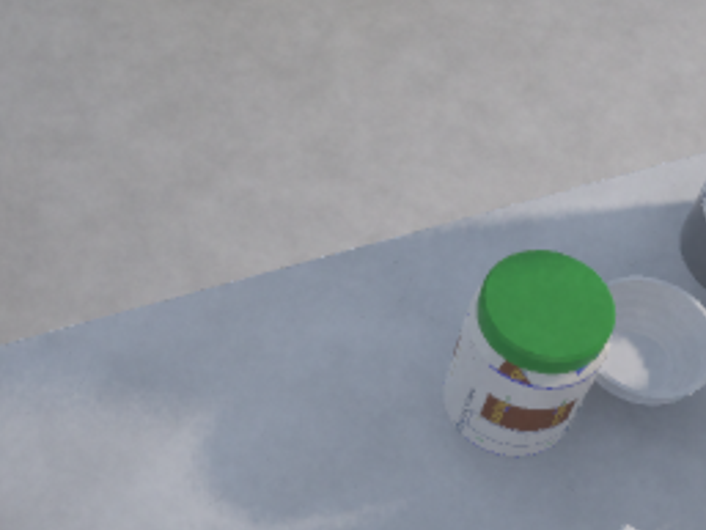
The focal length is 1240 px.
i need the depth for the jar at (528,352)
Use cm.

59.6 cm

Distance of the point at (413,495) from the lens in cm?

65.4 cm

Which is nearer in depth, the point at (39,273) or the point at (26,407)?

the point at (26,407)

